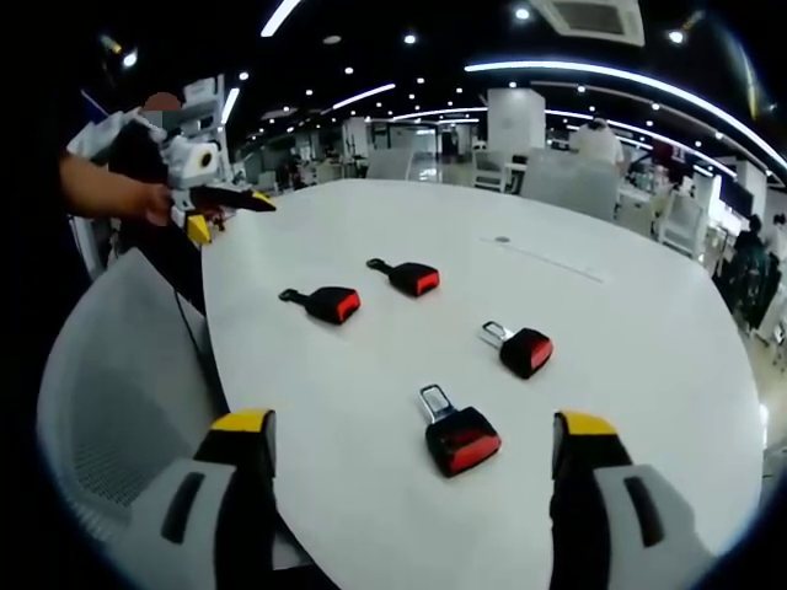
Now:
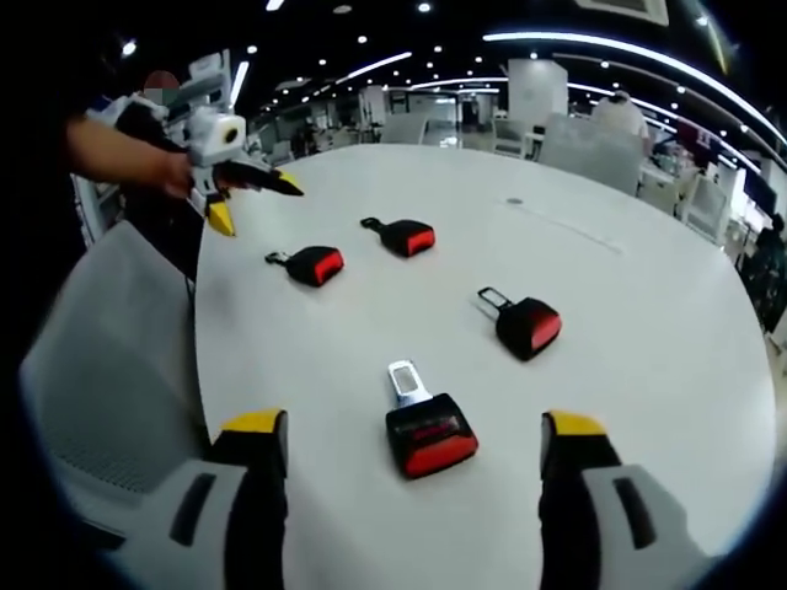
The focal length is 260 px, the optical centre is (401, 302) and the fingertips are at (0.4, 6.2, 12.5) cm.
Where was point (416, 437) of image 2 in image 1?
[454, 442]
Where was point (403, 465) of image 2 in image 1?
[444, 465]
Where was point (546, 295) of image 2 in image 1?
[538, 324]
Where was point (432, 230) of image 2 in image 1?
[437, 272]
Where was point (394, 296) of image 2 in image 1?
[409, 332]
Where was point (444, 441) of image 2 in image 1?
[475, 443]
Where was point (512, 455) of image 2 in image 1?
[526, 452]
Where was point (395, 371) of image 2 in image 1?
[424, 394]
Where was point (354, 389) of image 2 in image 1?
[388, 410]
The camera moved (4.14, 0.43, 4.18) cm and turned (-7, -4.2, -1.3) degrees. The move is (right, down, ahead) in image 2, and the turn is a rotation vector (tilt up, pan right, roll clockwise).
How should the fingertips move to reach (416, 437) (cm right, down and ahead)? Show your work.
Match in image 1: (454, 442)
Lens distortion: too large to triangulate
Depth ≈ 13.7 cm
Right of the camera ≈ 0.9 cm
Down from the camera ≈ 7.9 cm
From the fingertips = (right, down, depth) − fingertips = (0.9, 7.9, 13.7) − (0.4, 6.2, 12.5) = (0.5, 1.7, 1.2) cm
Between the fingers? maybe
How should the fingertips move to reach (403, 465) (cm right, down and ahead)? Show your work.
Match in image 1: (444, 465)
Lens distortion: too large to triangulate
Depth ≈ 13.5 cm
Right of the camera ≈ 0.2 cm
Down from the camera ≈ 9.9 cm
From the fingertips = (right, down, depth) − fingertips = (0.2, 9.9, 13.5) − (0.4, 6.2, 12.5) = (-0.2, 3.7, 1.0) cm
Between the fingers? no
